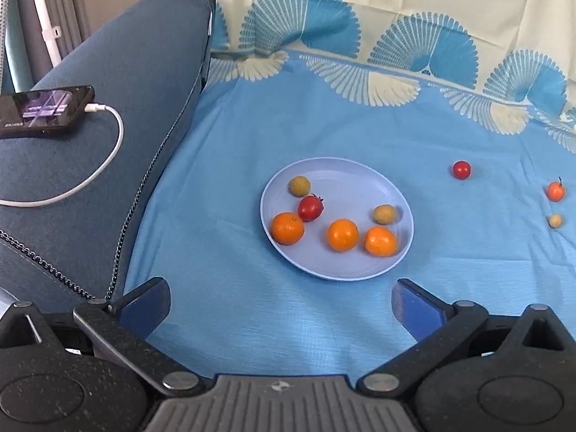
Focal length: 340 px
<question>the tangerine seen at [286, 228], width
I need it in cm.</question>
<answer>4.0</answer>
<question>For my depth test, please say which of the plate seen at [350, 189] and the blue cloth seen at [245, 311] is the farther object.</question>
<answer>plate</answer>
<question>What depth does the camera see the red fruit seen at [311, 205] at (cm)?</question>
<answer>42.1</answer>
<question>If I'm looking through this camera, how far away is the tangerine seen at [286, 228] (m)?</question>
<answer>0.392</answer>
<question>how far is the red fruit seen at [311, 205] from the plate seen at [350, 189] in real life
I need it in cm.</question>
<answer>7.8</answer>
